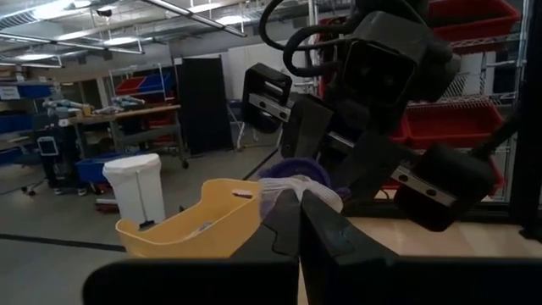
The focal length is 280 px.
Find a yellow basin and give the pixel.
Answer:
[194, 224]

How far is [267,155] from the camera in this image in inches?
171.17

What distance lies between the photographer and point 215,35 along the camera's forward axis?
522.4 centimetres

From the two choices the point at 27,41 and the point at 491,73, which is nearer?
the point at 491,73

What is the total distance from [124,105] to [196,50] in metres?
2.26

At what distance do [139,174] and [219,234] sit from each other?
206.8 cm

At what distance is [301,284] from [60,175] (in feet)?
13.39

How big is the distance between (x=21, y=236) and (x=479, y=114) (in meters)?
3.85

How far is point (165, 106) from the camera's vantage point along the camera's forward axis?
379.7 cm

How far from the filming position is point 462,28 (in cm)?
157.9

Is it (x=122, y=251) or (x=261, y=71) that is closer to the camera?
(x=261, y=71)

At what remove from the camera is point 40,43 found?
4703mm

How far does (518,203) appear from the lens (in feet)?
1.85

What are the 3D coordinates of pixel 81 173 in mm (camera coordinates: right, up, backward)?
(-1949, -186, -2773)

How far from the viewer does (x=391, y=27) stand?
186 millimetres

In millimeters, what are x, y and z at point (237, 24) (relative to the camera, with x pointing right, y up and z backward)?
(-655, 2413, -5072)

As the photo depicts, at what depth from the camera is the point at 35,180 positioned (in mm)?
3751

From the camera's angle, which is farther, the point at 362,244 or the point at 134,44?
the point at 134,44
